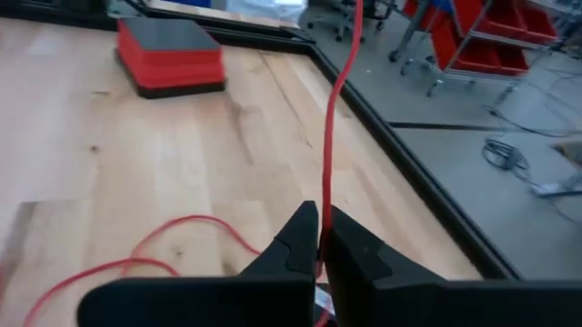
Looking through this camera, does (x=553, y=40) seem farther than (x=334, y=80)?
Yes

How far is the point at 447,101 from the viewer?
2.707 metres

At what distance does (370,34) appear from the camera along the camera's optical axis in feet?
12.114

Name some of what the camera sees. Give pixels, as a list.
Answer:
- red-orange cord (329, 123)

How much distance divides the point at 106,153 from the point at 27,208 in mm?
73

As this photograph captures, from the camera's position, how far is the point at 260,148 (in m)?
0.323

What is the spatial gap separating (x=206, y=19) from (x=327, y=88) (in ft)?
0.818

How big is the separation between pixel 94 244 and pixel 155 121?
0.151 metres

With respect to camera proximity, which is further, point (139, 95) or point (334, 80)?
point (334, 80)

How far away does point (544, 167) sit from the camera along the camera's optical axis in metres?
2.191

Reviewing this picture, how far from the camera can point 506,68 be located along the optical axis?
2809mm

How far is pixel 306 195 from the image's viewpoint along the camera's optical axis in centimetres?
28.7

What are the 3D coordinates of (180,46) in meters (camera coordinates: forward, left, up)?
(0.337, 0.129, 0.137)

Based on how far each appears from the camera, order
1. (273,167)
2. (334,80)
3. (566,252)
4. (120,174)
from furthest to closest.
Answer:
(566,252) > (334,80) > (273,167) > (120,174)

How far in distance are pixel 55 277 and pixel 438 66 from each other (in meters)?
3.067

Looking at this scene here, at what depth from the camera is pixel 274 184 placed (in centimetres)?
28.8

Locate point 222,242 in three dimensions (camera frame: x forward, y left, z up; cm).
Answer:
(22.7, 5.4, -6.0)

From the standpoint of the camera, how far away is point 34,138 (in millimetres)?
253
